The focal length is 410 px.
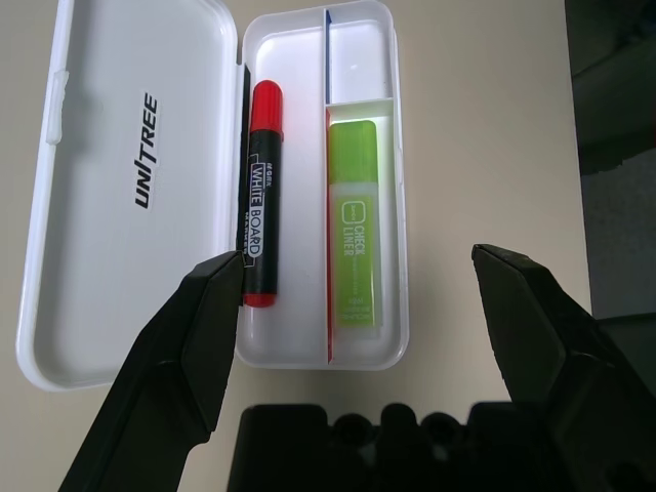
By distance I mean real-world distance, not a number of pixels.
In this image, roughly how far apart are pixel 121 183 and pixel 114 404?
0.406ft

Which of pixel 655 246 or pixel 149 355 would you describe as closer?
pixel 149 355

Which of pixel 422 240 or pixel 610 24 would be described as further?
pixel 610 24

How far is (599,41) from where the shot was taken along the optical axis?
3.000ft

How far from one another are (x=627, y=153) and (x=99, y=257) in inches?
17.03

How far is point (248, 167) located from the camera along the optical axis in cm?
21.4

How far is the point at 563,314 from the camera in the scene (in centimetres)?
8.1

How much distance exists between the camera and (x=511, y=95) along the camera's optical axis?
214 millimetres

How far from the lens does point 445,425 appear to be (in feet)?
0.203

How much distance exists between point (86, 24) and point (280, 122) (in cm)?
9.7

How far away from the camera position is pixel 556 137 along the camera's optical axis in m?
0.206

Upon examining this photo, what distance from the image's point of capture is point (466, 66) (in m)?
0.222

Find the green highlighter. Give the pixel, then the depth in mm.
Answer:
(354,227), 201 mm

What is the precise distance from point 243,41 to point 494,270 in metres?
0.205

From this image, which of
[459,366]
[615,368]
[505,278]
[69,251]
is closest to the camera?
[615,368]

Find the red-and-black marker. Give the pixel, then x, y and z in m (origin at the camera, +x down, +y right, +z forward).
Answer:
[261,196], at (-0.026, -0.034, 0.208)

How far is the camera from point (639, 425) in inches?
2.44

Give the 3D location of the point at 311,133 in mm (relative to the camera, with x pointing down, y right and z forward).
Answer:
(-63, -10, 225)

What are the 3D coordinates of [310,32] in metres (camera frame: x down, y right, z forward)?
(-0.127, -0.011, 0.237)
